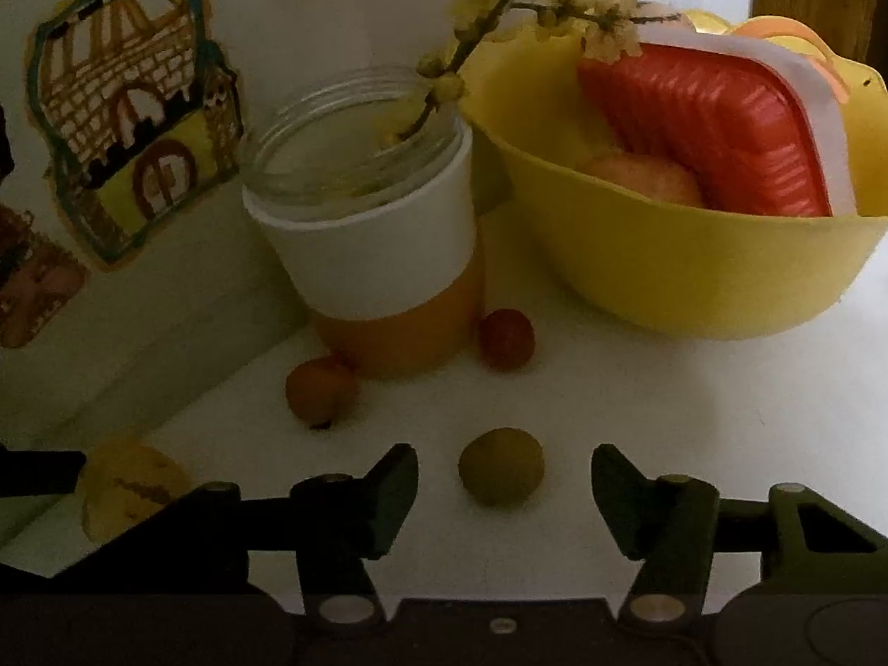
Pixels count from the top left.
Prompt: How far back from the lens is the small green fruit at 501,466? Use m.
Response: About 0.175 m.

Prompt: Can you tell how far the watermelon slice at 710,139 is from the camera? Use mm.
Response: Maybe 163 mm.

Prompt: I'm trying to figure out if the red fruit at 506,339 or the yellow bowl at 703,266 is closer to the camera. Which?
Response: Going with the yellow bowl.

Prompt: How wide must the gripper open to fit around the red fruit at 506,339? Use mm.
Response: That'd be about 24 mm.

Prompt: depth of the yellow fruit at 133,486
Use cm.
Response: 15.6 cm from the camera.

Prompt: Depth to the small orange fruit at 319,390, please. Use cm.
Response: About 20.2 cm from the camera.

